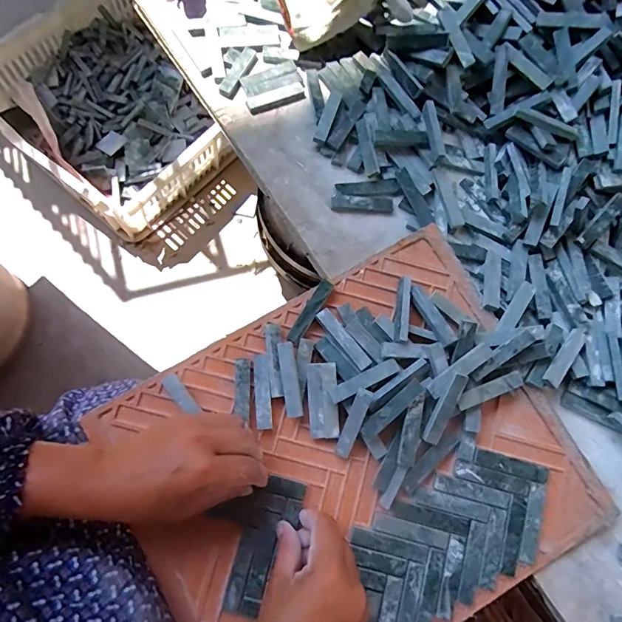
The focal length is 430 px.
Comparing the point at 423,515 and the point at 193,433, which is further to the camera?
the point at 423,515

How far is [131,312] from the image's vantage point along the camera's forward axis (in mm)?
867

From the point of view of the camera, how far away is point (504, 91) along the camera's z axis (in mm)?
428

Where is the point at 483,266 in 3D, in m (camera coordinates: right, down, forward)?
(0.167, -0.043, 0.419)

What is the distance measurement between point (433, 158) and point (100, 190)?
677 mm

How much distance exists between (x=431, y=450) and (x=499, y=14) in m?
0.421

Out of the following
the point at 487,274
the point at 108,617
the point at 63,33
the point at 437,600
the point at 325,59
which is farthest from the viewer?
the point at 63,33

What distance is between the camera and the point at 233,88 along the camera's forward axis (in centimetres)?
43.3

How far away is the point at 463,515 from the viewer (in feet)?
1.190

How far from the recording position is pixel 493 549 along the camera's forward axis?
1.169ft

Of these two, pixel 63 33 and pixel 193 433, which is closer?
pixel 193 433

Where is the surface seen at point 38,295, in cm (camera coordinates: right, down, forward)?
(-51.9, -2.9, 82.4)

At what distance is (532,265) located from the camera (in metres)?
0.411

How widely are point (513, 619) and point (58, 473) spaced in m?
0.569

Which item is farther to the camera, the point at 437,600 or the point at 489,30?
the point at 489,30

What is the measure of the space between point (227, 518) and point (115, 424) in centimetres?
12.7

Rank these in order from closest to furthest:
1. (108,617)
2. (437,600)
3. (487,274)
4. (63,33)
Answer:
(108,617)
(437,600)
(487,274)
(63,33)

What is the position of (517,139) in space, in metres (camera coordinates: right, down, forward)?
(0.203, -0.169, 0.426)

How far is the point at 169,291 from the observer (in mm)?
876

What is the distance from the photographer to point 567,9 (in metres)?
0.418

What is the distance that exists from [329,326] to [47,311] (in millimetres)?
701

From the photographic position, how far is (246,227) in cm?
90.3

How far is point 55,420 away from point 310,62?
0.424 m
